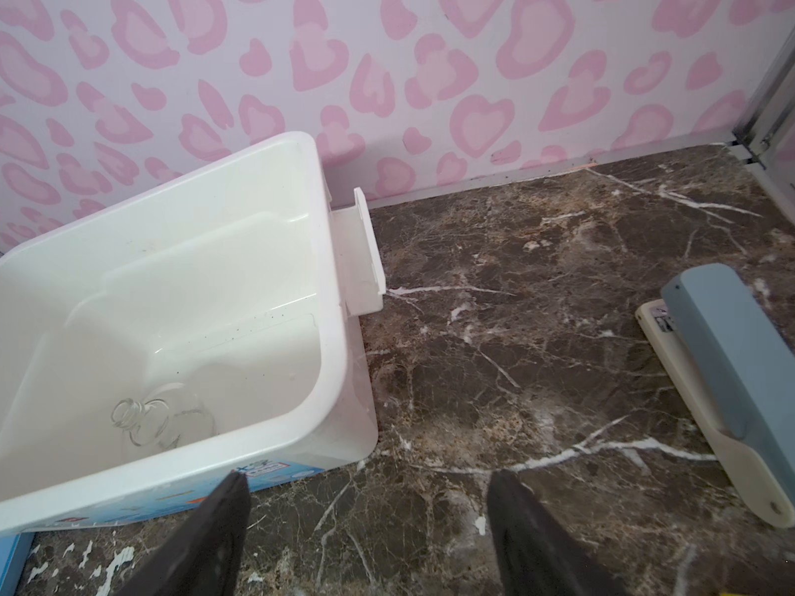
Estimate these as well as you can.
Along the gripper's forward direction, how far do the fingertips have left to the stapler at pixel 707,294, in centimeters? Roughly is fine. approx. 14 cm
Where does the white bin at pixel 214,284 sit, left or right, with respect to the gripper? left
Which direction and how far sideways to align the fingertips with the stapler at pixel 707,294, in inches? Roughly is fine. right: 9 in
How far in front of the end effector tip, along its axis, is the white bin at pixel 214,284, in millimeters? approx. 282 mm
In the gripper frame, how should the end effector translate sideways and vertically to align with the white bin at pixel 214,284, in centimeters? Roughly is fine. left: 16 cm, down: 7 cm
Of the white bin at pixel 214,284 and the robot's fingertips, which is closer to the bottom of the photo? the robot's fingertips
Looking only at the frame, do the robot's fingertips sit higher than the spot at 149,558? yes
